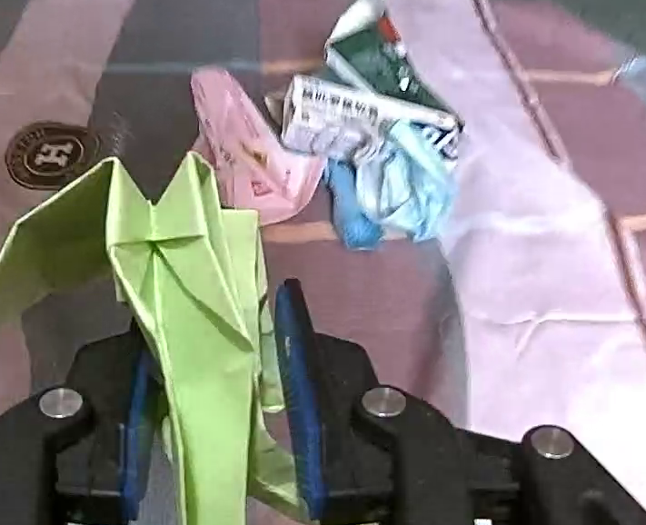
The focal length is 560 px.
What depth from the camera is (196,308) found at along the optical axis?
0.10 meters

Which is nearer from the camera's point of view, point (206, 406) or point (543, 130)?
point (206, 406)

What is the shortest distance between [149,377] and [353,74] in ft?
1.12

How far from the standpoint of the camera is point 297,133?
37.1 centimetres

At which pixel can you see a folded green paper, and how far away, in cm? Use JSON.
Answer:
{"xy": [188, 276], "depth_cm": 10.3}

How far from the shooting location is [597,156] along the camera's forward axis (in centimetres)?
46.0

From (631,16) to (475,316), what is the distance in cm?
63.5

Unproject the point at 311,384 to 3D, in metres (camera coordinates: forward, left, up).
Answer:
(0.089, 0.001, -0.020)

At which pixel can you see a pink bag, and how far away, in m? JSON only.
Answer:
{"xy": [243, 149], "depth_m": 0.372}

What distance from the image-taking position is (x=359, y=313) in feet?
1.13

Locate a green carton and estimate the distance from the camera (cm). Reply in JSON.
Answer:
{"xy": [379, 58], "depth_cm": 38.6}

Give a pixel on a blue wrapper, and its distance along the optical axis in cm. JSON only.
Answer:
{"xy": [388, 194], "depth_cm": 36.9}

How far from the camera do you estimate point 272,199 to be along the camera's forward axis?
36.5cm

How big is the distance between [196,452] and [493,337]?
0.898 ft

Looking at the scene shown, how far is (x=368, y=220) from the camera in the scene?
1.248 feet

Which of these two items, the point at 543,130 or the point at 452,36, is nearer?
the point at 543,130

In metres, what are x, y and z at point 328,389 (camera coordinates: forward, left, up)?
(0.088, -0.001, -0.020)

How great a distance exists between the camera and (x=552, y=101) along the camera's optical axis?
511 mm

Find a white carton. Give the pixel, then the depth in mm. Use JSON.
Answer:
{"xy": [352, 113], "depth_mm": 381}

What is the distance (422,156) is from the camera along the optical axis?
1.146ft

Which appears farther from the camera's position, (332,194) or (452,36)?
(452,36)

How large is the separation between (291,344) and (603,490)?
2.33 inches
